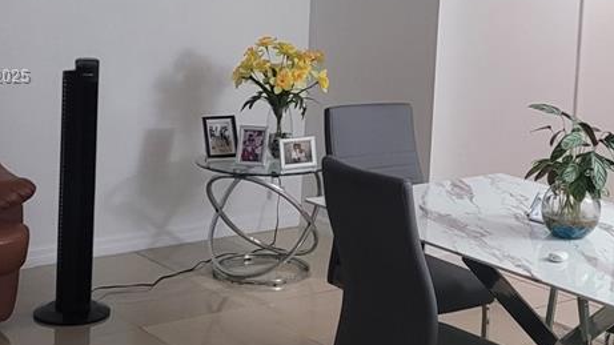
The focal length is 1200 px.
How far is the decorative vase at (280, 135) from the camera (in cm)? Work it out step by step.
Opposite edges: (285, 112), (276, 160)
Real size ≈ 23.1 cm
Size in pixels = √((285 − 276)² + (160 − 112)²) = 49 px
Depth = focal length × real size / size in pixels = 1200 × 23.1 / 49 = 565.7 cm
